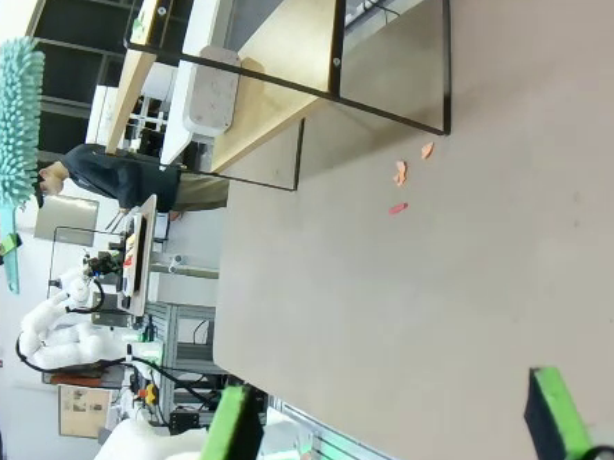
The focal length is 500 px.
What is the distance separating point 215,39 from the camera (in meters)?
1.776

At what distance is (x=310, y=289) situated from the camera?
0.801m

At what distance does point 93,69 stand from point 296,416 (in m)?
4.690

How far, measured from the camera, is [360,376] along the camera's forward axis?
63.9 centimetres

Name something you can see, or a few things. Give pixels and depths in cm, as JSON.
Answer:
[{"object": "shelf", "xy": [273, 57], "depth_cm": 64.0}]

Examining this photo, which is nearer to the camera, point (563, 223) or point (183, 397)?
point (563, 223)

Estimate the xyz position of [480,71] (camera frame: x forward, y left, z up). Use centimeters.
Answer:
(51.8, -19.4, 18.1)

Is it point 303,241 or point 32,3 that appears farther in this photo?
point 32,3

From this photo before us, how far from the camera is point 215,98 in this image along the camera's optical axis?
0.752 metres

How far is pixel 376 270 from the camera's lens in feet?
2.121

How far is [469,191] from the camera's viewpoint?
512 millimetres

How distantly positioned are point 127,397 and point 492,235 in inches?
111.25

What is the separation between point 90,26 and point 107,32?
19.4cm

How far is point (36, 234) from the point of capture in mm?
5037

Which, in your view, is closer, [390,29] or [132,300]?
[390,29]

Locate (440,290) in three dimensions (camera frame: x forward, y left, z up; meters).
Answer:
(0.531, -0.147, -0.067)

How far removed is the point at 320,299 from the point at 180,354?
6.370ft

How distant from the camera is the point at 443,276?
529 mm
